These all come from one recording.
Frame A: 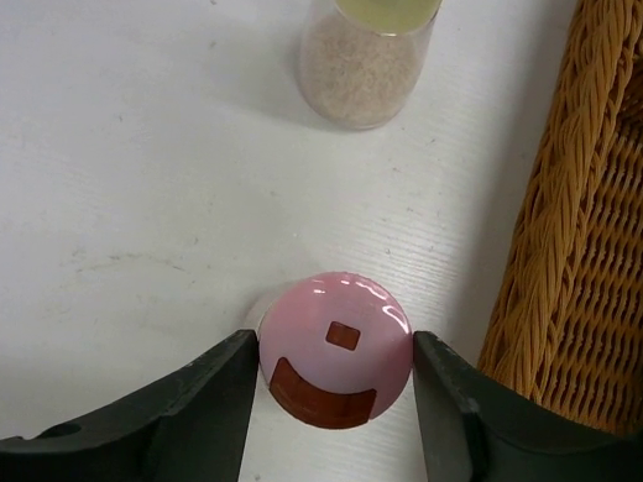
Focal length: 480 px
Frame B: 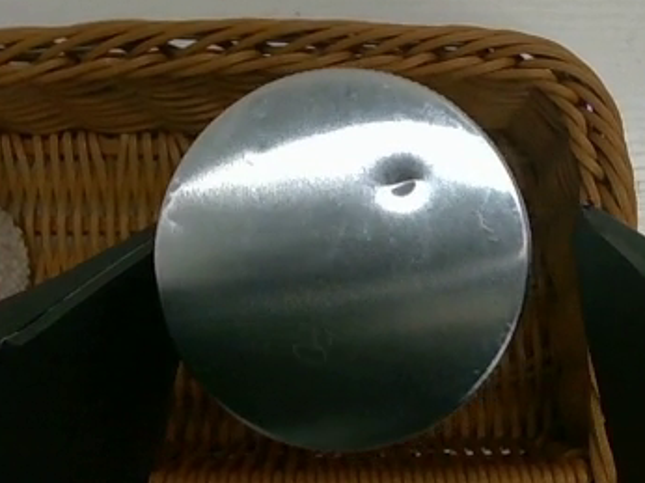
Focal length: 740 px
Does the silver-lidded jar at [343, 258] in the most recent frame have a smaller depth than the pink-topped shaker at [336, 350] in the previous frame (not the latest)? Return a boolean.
True

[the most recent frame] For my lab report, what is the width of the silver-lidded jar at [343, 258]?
2.2 inches

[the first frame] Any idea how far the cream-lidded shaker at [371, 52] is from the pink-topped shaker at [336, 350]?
5.2 inches

